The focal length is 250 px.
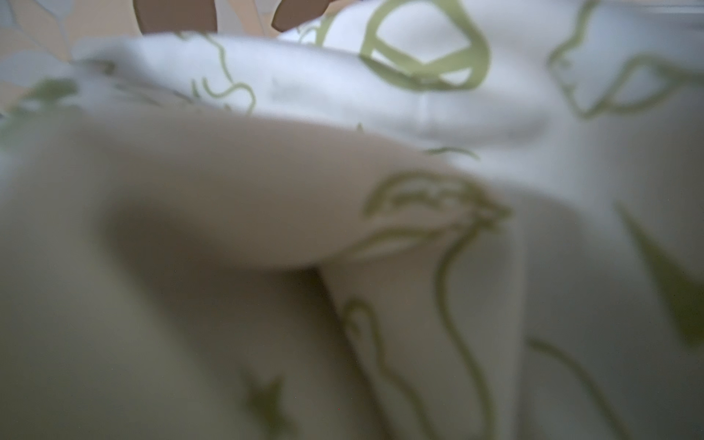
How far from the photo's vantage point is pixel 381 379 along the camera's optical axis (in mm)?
86

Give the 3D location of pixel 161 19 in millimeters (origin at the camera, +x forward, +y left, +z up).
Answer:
(341, 273, 252)

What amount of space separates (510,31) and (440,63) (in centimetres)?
1.8

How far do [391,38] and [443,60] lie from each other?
0.061 ft

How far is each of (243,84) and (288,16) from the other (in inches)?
17.02

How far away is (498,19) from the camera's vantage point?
0.215 feet

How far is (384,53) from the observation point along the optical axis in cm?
7.9

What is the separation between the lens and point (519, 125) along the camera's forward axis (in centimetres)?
6.6

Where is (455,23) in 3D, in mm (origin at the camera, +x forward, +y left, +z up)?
(70, -27, 50)

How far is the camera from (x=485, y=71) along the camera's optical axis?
0.223ft

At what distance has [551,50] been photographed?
64mm

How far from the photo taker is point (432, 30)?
72 millimetres

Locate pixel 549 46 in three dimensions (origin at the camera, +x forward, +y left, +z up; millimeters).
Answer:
(64, -49, 41)

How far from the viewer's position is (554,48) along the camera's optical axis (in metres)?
0.063

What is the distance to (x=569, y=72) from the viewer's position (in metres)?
0.063
